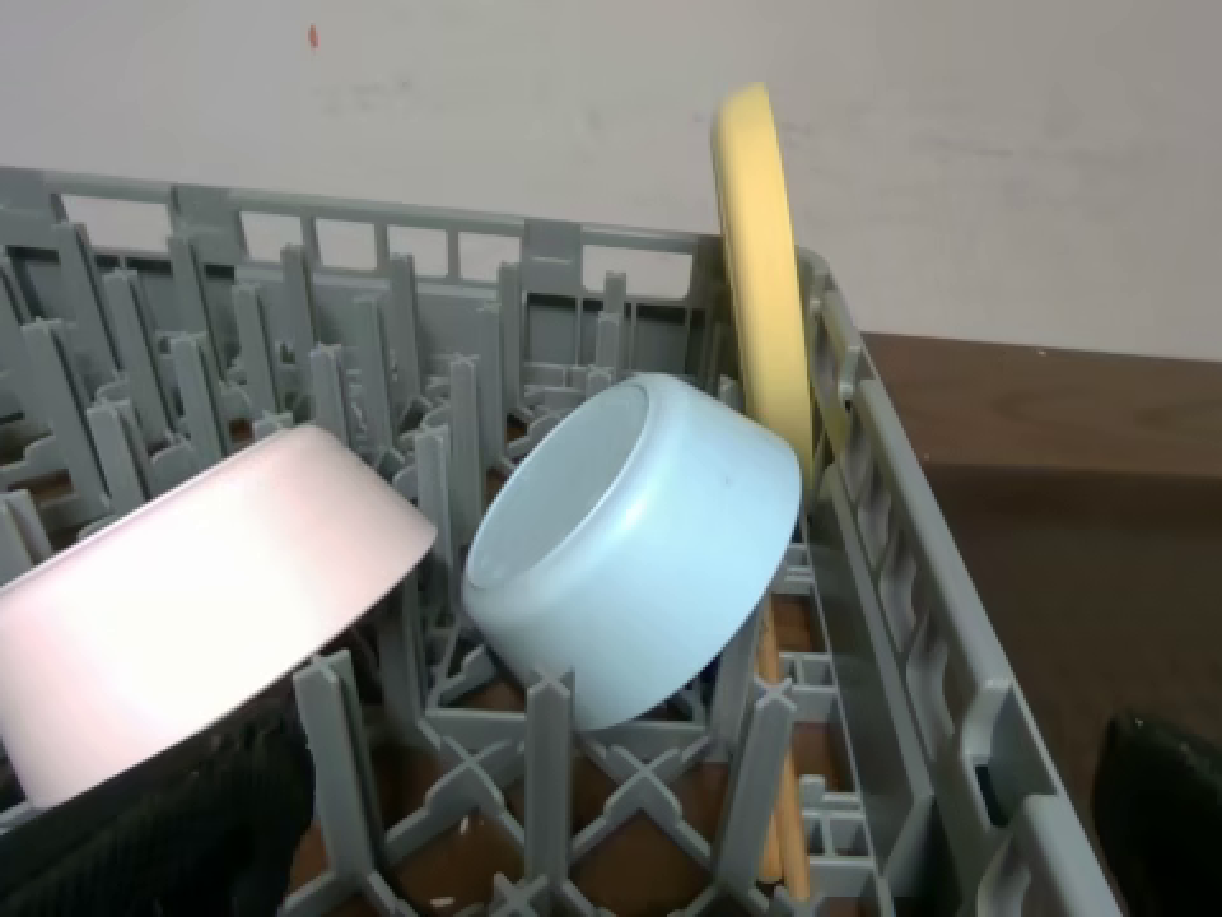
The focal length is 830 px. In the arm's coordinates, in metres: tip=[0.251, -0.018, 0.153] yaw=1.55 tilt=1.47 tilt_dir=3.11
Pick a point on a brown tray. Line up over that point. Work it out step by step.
Brown tray: pixel (1205, 599)
Where the gripper would land: below the image
Gap right in the image ≈ 0.261 m
Gap up in the image ≈ 0.232 m
Image right, in the arm's axes = (cos(yaw), sin(yaw)) = (cos(1.55), sin(1.55)) = (0.021, 1.000)
Image up, in the arm's axes = (-sin(yaw), cos(yaw)) = (-1.000, 0.021)
Move = gap right × image right + gap up × image up = 0.261 × (0.021, 1.000) + 0.232 × (-1.000, 0.021) = (-0.227, 0.266) m
New position = tip + move = (0.251, -0.018) + (-0.227, 0.266) = (0.024, 0.248) m
Distance to move = √((-0.227)² + 0.266²) = 0.350 m
Lined up before moving (within 0.02 m)? 0.350 ≥ 0.02, so no
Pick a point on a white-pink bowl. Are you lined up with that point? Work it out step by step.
White-pink bowl: pixel (141, 635)
Where the gripper would land: below the image
Gap right in the image ≈ -0.118 m
Gap up in the image ≈ 0.075 m
Image right, in the arm's axes = (cos(yaw), sin(yaw)) = (cos(1.55), sin(1.55)) = (0.021, 1.000)
Image up, in the arm's axes = (-sin(yaw), cos(yaw)) = (-1.000, 0.021)
Move = gap right × image right + gap up × image up = -0.118 × (0.021, 1.000) + 0.075 × (-1.000, 0.021) = (-0.077, -0.116) m
New position = tip + move = (0.251, -0.018) + (-0.077, -0.116) = (0.174, -0.134) m
Distance to move = √((-0.077)² + (-0.116)²) = 0.139 m
Lined up (within 0.02 m)? 0.139 ≥ 0.02, so no
